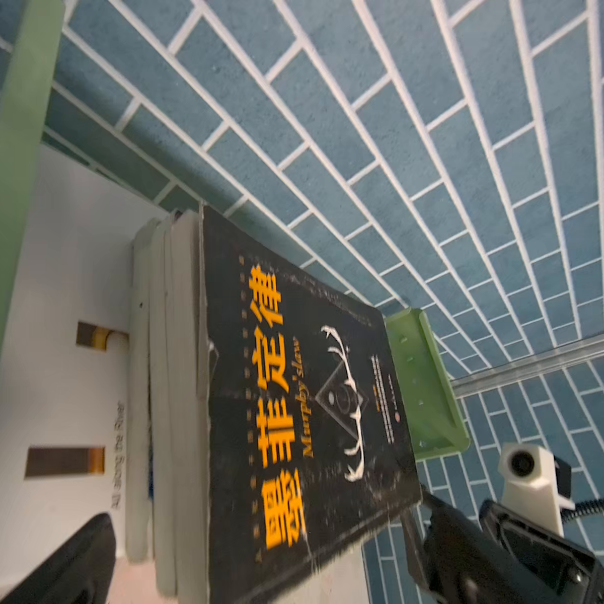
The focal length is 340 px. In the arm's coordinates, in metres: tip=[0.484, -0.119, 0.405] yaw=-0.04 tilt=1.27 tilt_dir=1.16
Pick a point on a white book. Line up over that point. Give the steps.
White book: pixel (65, 292)
Spot straight below the gripper: (172, 542)
Error right in the picture: about -0.056 m
Error up in the picture: about 0.089 m
Picture right, in the arm's axes = (cos(yaw), sin(yaw)) = (cos(-0.04), sin(-0.04)) = (0.999, -0.040)
Picture up, in the arm's axes = (-sin(yaw), cos(yaw)) = (0.040, 0.999)
Move = error right * picture right + error up * picture up = -0.056 * (0.999, -0.040) + 0.089 * (0.040, 0.999) = (-0.052, 0.091) m
Goal = tip + move = (0.484, -0.119) + (-0.052, 0.091) = (0.432, -0.028) m
Length of the move = sqrt((-0.052)^2 + 0.091^2) = 0.105 m
Lined up before moving (within 0.02 m)? 0.105 >= 0.02, so no
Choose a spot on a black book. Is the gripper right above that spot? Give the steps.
Black book: pixel (305, 408)
Spot straight below the gripper: (172, 542)
Error right in the picture: about 0.061 m
Error up in the picture: about 0.061 m
Picture right, in the arm's axes = (cos(yaw), sin(yaw)) = (cos(-0.04), sin(-0.04)) = (0.999, -0.040)
Picture up, in the arm's axes = (-sin(yaw), cos(yaw)) = (0.040, 0.999)
Move = error right * picture right + error up * picture up = 0.061 * (0.999, -0.040) + 0.061 * (0.040, 0.999) = (0.063, 0.058) m
Goal = tip + move = (0.484, -0.119) + (0.063, 0.058) = (0.547, -0.061) m
Length of the move = sqrt(0.063^2 + 0.058^2) = 0.086 m
Lined up (within 0.02 m)? 0.086 >= 0.02, so no
